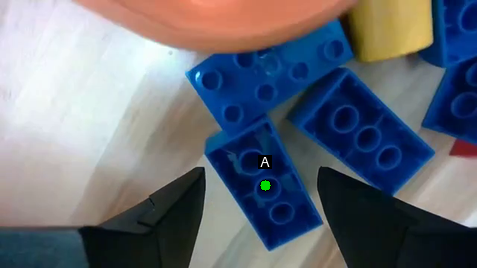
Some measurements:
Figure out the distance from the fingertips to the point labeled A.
approximately 0.5 cm
